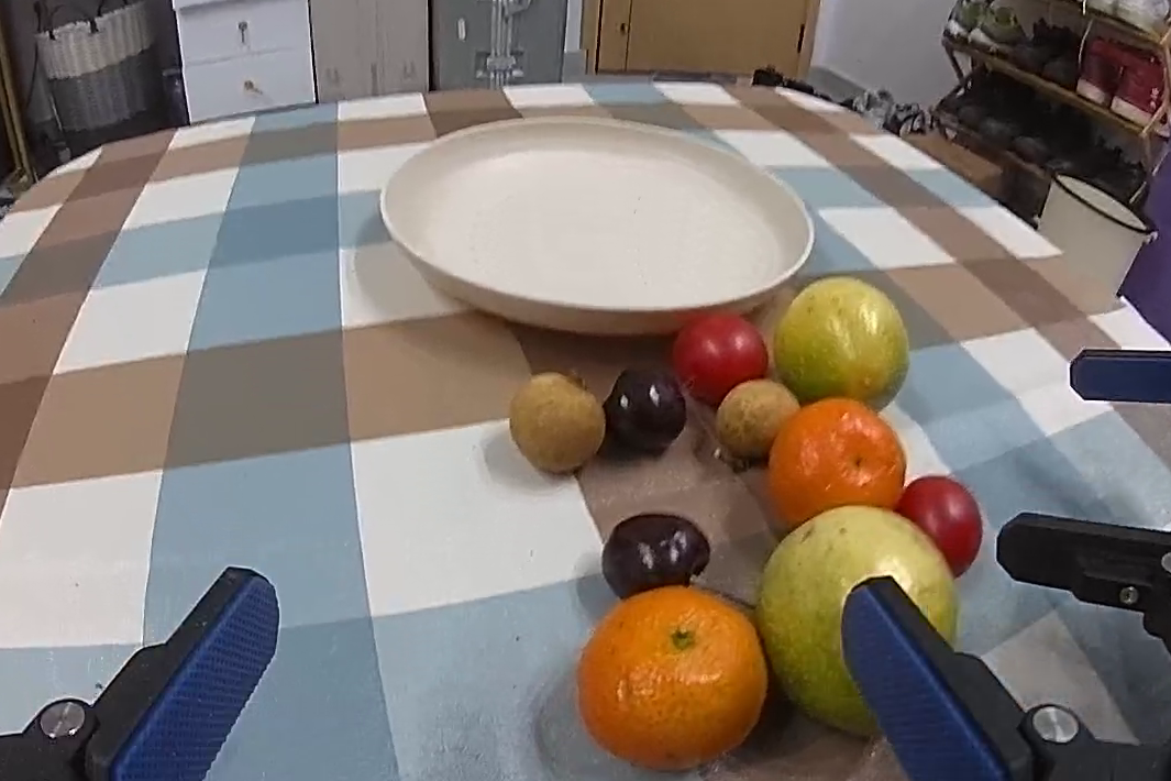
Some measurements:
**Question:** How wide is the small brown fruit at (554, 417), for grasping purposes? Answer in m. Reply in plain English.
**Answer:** To grasp the small brown fruit at (554, 417), the gripper must open about 0.033 m.

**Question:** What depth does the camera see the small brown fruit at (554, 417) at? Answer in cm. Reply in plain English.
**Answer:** The z-distance from the camera to the small brown fruit at (554, 417) is 21.9 cm.

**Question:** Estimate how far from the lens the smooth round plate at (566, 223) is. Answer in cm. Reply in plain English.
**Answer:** Relative to the camera, the smooth round plate at (566, 223) sits at a depth of 34.8 cm.

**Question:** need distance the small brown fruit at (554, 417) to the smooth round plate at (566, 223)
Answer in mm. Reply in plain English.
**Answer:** Taking depth into account, the small brown fruit at (554, 417) and the smooth round plate at (566, 223) are 160 mm apart.

